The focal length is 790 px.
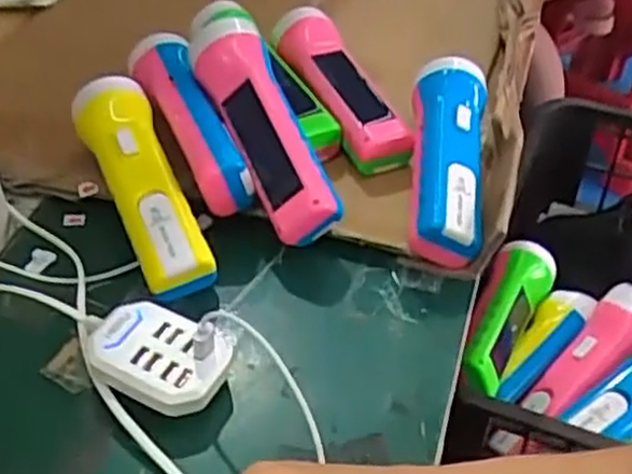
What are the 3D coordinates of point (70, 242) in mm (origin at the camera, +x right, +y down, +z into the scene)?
(-155, 4, 494)

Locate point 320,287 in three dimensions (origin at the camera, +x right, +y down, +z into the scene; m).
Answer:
(0.003, 0.032, 0.500)

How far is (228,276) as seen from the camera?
0.517 meters

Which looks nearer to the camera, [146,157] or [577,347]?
[146,157]

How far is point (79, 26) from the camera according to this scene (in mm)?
807

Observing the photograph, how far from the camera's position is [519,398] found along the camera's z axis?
613mm

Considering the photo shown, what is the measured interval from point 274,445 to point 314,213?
0.473ft

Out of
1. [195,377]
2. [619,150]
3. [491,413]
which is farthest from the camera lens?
[619,150]

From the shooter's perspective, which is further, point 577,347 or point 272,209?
point 577,347

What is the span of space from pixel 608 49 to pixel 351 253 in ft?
5.261

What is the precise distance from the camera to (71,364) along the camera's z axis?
0.446 metres

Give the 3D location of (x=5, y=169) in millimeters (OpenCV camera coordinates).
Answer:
(-228, -50, 576)

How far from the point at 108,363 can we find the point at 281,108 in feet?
0.684

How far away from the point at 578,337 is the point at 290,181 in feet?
0.913

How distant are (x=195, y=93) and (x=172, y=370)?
0.220m

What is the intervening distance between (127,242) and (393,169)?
0.192 m

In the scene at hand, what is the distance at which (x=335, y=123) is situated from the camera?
56.4 centimetres

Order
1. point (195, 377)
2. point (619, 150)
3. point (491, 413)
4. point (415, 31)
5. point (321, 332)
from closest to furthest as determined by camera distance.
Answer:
point (195, 377)
point (321, 332)
point (491, 413)
point (619, 150)
point (415, 31)

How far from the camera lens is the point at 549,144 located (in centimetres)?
78.6

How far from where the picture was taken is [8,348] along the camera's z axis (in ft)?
1.490

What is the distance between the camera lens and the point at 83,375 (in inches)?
17.22

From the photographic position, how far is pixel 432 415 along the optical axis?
430 mm
